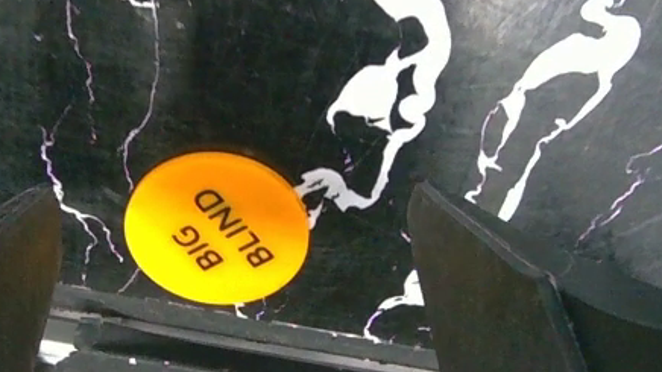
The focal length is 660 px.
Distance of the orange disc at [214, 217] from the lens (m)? 0.17 meters
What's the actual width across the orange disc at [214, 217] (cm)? 5 centimeters
